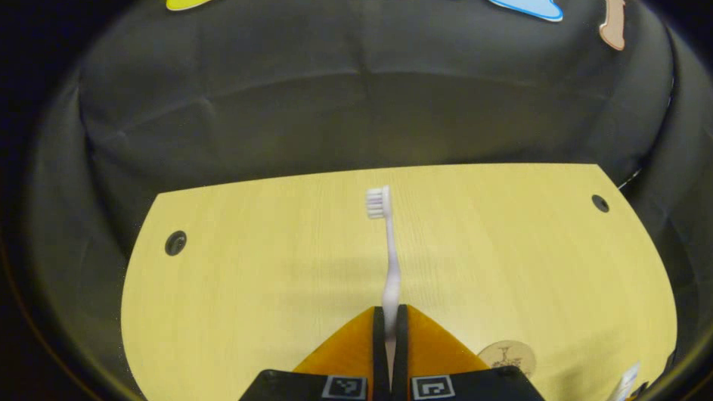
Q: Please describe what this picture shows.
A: A gripper with orange and black fingers holds a white toothbrush above a pale wood-grain tabletop, with dark material behind it.
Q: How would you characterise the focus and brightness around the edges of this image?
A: The image is slightly soft, and its edges and corners are darkened.
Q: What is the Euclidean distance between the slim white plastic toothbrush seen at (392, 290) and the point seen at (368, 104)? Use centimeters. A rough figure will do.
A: 40 centimeters.
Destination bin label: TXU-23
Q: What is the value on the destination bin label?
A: TXU-23
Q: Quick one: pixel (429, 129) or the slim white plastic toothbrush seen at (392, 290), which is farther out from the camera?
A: Pixel (429, 129).
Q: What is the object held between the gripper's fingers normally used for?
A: Cleaning teeth
